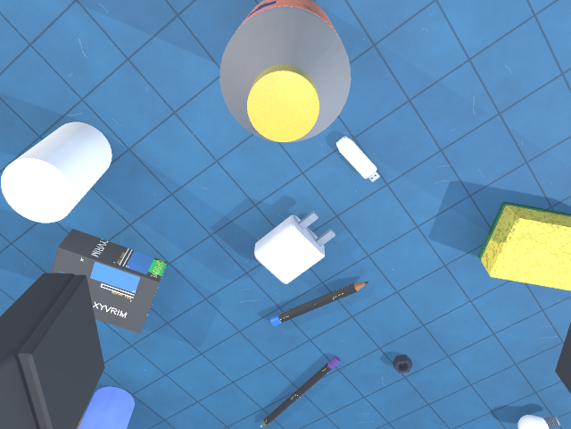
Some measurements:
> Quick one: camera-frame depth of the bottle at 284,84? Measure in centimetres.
19.6
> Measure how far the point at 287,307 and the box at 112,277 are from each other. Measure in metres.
0.159
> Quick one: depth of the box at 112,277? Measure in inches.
15.9
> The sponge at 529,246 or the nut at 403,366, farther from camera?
nut
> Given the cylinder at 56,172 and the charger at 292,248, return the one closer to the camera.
cylinder
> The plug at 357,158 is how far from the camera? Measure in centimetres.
37.7
